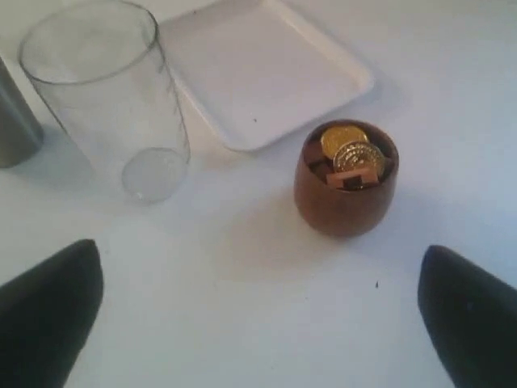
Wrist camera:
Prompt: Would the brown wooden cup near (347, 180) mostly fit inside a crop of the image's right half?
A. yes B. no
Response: A

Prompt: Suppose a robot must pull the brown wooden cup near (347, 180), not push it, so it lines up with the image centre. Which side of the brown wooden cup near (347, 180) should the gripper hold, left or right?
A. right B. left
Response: B

